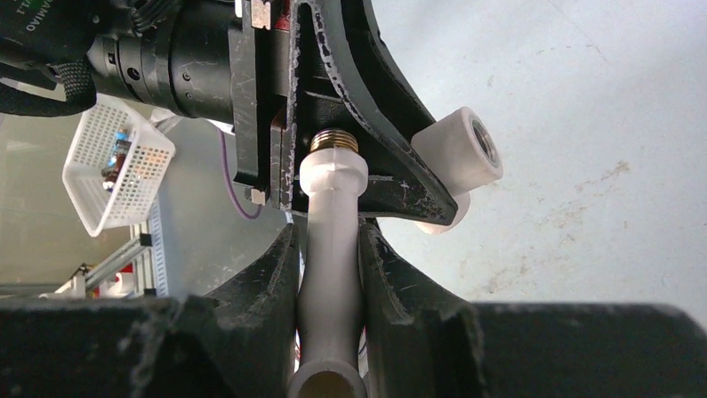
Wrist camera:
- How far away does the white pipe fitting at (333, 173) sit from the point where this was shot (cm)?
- Roughly 13.9 cm
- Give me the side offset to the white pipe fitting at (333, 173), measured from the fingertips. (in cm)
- Right 0.1 cm
